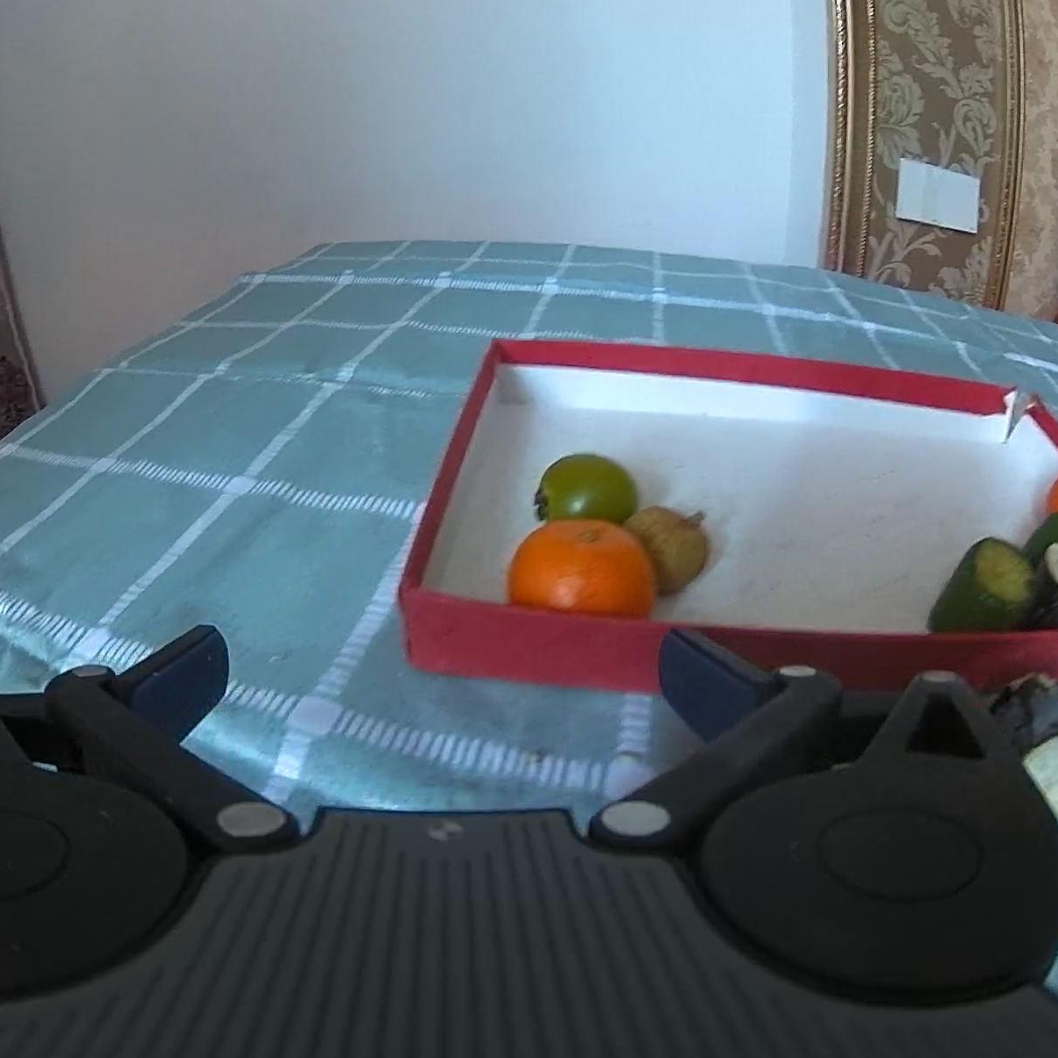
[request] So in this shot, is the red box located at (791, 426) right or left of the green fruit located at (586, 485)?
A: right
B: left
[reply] A: right
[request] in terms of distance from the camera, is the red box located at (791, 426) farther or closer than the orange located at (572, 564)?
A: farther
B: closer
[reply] A: farther
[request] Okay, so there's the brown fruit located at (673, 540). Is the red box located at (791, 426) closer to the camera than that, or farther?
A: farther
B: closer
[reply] A: farther
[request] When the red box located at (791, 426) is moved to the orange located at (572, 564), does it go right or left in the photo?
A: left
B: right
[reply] A: left
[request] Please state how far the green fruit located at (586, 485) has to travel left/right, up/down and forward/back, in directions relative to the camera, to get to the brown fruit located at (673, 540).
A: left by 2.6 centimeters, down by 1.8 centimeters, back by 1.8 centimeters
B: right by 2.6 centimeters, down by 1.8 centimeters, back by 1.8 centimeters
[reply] B: right by 2.6 centimeters, down by 1.8 centimeters, back by 1.8 centimeters
